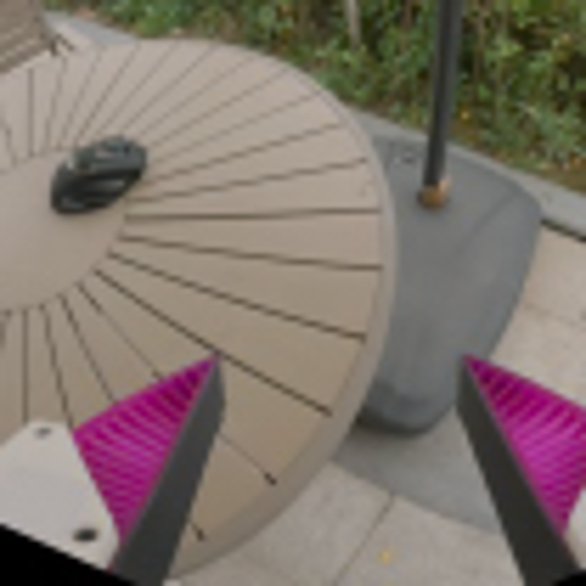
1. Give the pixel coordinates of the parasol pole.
[453, 30]
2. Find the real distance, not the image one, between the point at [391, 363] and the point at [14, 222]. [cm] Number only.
83.2
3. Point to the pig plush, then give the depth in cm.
pig plush not visible
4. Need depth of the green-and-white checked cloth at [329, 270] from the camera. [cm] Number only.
not visible
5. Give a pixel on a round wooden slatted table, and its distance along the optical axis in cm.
[194, 284], 46.5 cm
